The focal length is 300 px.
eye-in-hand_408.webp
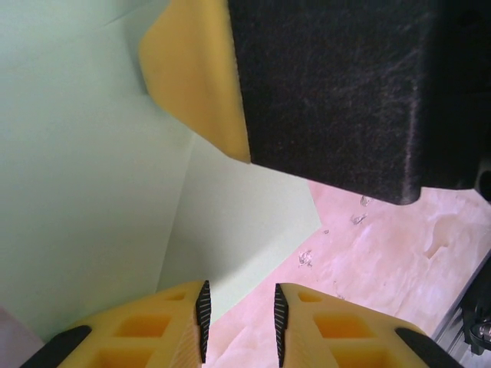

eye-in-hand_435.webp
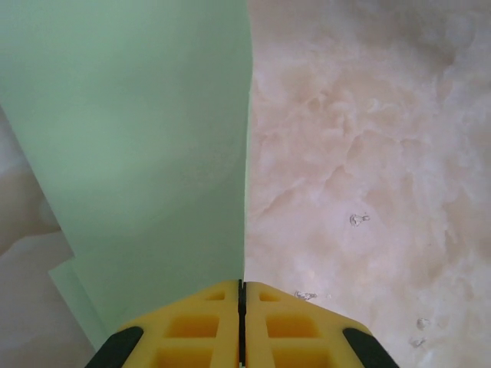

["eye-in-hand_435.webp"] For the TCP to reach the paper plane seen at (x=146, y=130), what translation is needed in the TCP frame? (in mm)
Left by 41 mm, up by 37 mm and forward by 55 mm
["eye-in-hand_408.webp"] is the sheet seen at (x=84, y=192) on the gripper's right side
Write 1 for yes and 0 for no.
0
